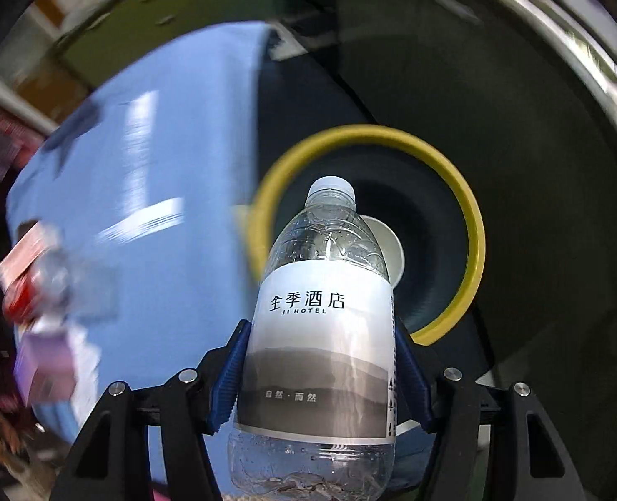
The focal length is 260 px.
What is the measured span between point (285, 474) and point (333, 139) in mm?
278

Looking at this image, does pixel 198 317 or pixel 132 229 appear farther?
pixel 132 229

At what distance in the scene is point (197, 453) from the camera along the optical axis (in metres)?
0.04

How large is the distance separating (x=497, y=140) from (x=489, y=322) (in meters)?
0.62

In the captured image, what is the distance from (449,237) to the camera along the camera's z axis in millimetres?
254

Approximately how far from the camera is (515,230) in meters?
0.43

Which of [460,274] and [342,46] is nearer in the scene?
[460,274]

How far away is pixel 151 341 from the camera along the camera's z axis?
196 mm

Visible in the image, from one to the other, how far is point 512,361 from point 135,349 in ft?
3.15

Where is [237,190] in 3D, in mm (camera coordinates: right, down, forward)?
(-62, -52, 213)

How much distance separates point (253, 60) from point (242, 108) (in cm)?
11.9

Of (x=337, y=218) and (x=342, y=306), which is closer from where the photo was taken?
(x=342, y=306)

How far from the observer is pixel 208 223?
0.21 meters

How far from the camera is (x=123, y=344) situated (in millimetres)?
199

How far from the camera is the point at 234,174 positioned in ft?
0.71

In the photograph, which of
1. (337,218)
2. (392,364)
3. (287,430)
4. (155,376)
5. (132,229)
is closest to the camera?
(287,430)

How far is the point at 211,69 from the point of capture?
0.24m

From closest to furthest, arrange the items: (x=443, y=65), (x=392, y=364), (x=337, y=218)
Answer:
(x=392, y=364) → (x=337, y=218) → (x=443, y=65)

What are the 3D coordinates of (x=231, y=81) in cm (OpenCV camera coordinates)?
(-9.0, -19.6, 24.0)

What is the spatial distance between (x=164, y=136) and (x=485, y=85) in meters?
0.53

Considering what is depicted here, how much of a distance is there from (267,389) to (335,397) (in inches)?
0.93

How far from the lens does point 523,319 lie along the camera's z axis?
0.49 metres

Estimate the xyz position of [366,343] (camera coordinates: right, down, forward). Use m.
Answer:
(0.020, 0.033, 0.085)
